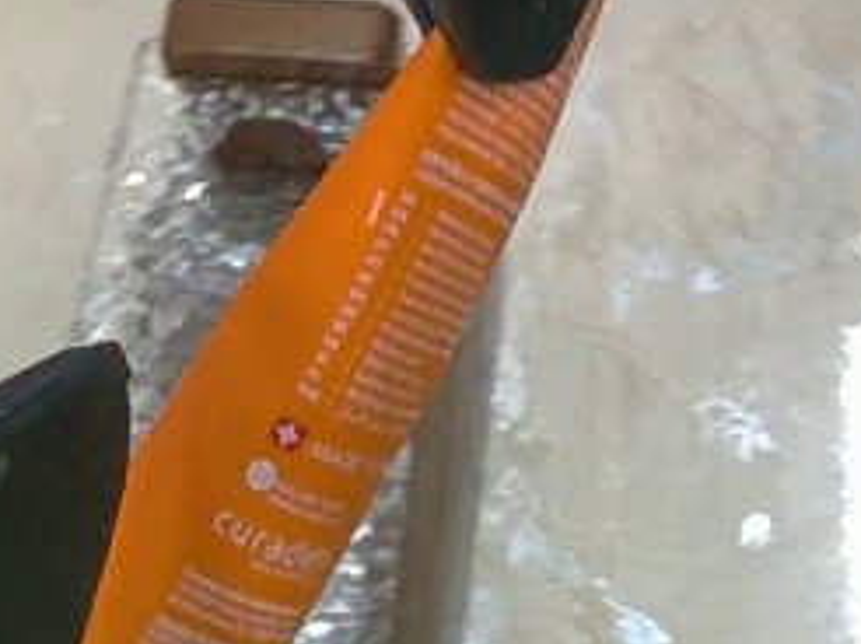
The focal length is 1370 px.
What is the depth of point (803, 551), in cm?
39.4
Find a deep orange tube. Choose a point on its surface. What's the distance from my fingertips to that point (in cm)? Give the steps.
Where the fingertips would meet: pixel (520, 390), depth ≈ 14.8 cm
Deep orange tube: pixel (274, 442), depth ≈ 15.9 cm
Forward = object depth - fingertip depth = 15.9 - 14.8 = 1.1 cm
Right of the fingertips ≈ -2.9 cm
Down from the fingertips ≈ 0.8 cm
Straight-line distance = √(forward² + right² + down²) = √(1.1² + (-2.9)² + 0.8²) = 3.2 cm
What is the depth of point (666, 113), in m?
0.454
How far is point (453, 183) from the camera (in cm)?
16.4
